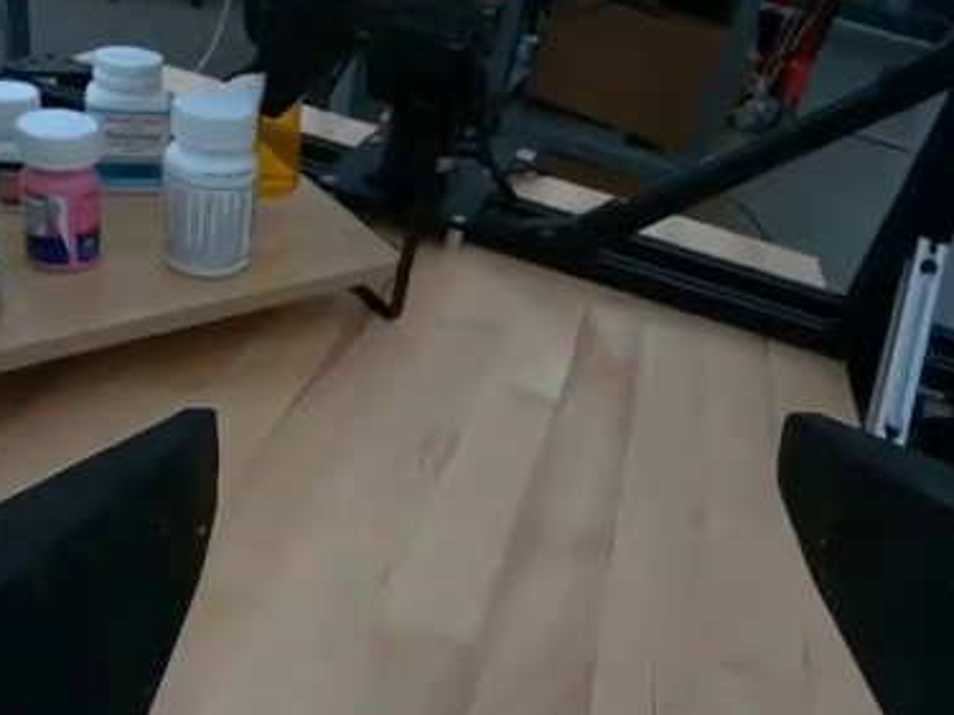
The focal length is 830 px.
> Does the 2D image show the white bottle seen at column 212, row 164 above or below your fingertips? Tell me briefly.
The white bottle seen at column 212, row 164 appears above the fingertips in the 2D image.
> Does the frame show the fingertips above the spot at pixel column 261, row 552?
Yes.
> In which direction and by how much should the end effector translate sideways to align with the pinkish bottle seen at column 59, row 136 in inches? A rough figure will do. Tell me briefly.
Probably 8 in left.
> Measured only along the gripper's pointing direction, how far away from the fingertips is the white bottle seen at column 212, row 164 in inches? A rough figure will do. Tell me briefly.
Something like 13 in.
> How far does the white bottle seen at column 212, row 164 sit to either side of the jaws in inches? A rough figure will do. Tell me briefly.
Approximately 5 in left.
